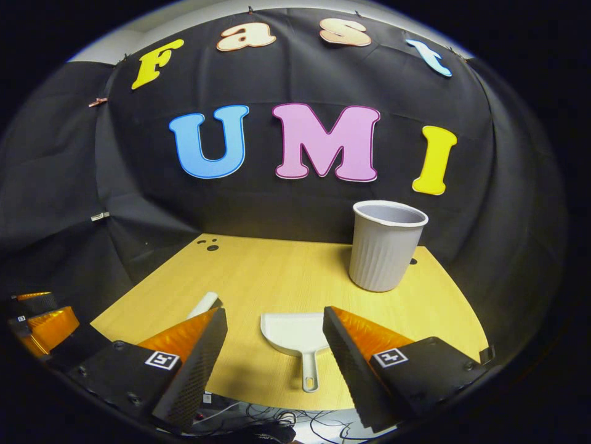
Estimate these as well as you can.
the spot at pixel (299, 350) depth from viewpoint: 0.325 m
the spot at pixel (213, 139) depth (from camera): 0.618 m
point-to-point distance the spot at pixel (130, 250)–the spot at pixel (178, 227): 0.298 m
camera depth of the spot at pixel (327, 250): 0.828 m
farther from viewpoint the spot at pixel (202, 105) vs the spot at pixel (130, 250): the spot at pixel (130, 250)
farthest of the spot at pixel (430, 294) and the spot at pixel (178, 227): the spot at pixel (178, 227)
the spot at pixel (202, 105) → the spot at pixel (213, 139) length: 0.165 m
